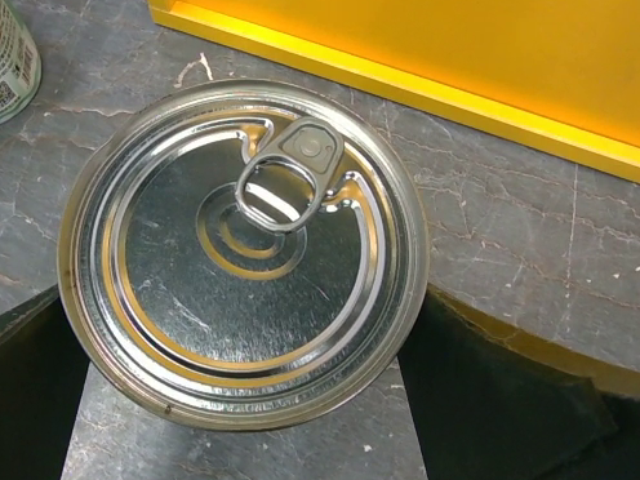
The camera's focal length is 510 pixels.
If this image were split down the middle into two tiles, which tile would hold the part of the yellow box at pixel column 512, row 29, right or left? right
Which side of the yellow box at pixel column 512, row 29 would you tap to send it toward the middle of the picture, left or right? right
